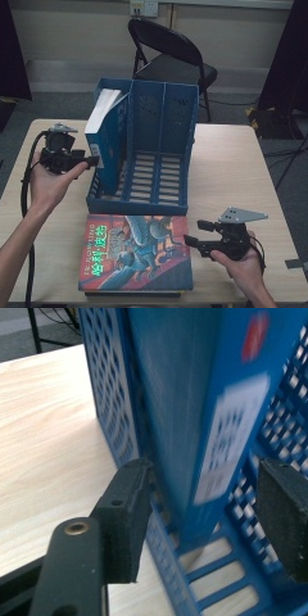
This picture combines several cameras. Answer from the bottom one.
Length of the straight line joining pixel (30,444) and the blue book located at (207,404)? A rough figure will do. Estimated: 27 centimeters.
Length of the straight line joining pixel (13,457) and pixel (46,537)? A rough figure will do. Estimated: 10 centimeters.
Length of the straight line joining pixel (28,583) and pixel (198,424)? A rough figure will do. Estimated: 6 centimeters.
